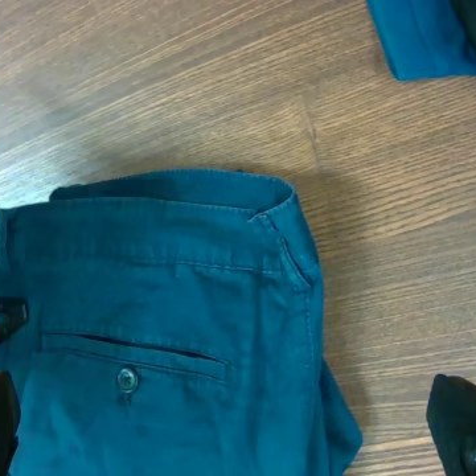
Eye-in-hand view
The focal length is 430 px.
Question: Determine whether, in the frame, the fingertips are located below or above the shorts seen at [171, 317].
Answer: In the frame, the fingertips are below the shorts seen at [171, 317].

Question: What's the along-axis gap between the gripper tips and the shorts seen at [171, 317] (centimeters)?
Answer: Something like 14.4 centimeters.

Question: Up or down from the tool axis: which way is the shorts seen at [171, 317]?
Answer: Move the gripper down.

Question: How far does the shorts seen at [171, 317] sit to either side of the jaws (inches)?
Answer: Best guess: 1.5 inches to the left.

